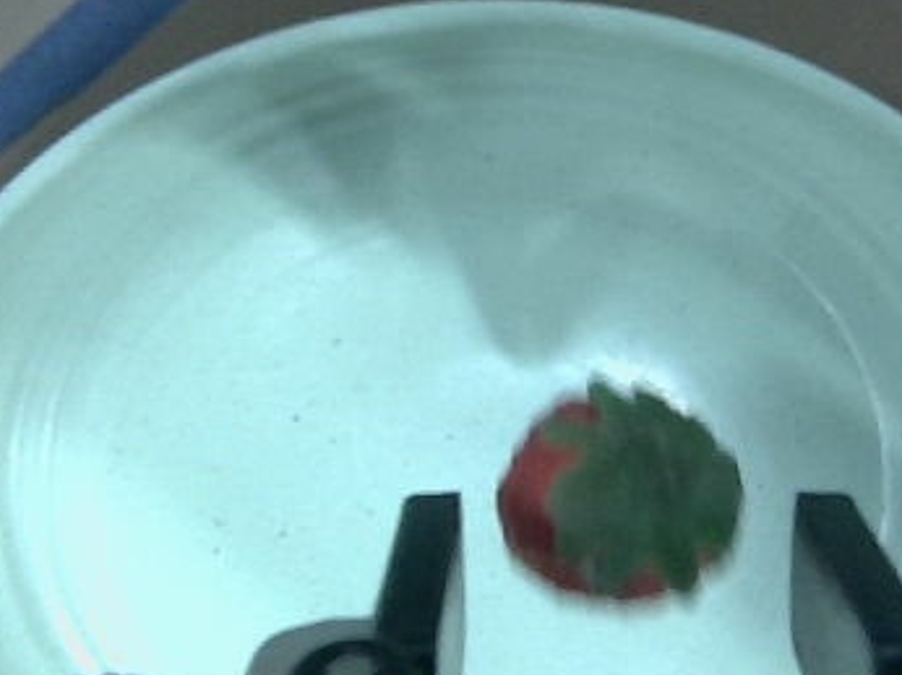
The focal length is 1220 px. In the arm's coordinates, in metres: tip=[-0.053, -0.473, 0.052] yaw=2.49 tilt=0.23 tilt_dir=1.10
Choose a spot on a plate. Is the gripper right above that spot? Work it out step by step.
Plate: pixel (282, 301)
Going straight down, the gripper lands at: (617, 457)
Error right in the picture: about -0.051 m
Error up in the picture: about 0.020 m
Picture right, in the arm's axes = (cos(yaw), sin(yaw)) = (cos(2.49), sin(2.49)) = (-0.795, 0.606)
Picture up, in the arm's axes = (-sin(yaw), cos(yaw)) = (-0.606, -0.795)
Move = error right * picture right + error up * picture up = -0.051 * (-0.795, 0.606) + 0.020 * (-0.606, -0.795) = (0.028, -0.047) m
Goal = tip + move = (-0.053, -0.473) + (0.028, -0.047) = (-0.025, -0.520) m
Distance to move = sqrt(0.028^2 + (-0.047)^2) = 0.055 m
Lined up (within 0.02 m)? 0.055 >= 0.02, so no
